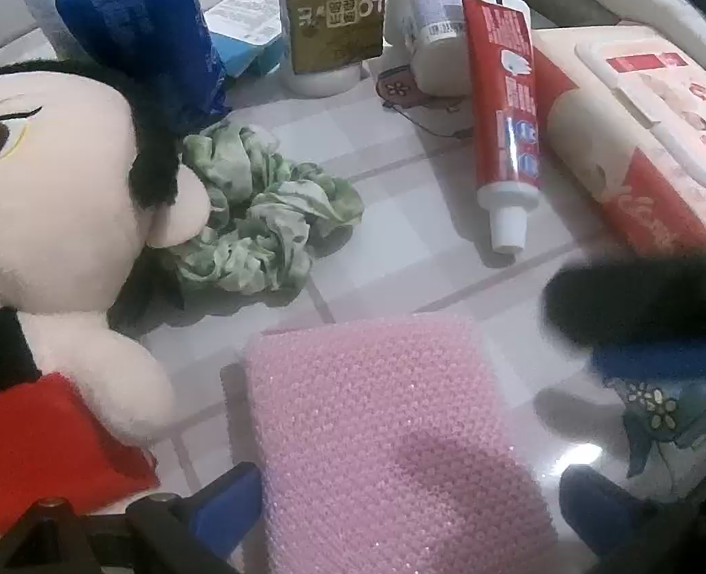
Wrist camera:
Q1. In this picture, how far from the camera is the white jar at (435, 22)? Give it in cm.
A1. roughly 24.1 cm

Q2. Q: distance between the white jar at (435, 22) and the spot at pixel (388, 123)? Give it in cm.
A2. roughly 6.1 cm

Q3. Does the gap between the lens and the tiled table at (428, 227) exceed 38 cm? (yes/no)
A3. no

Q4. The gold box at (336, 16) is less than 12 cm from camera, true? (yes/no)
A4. no

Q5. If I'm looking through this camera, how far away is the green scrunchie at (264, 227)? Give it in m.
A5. roughly 0.198 m

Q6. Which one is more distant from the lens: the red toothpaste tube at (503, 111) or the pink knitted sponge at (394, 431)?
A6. the red toothpaste tube

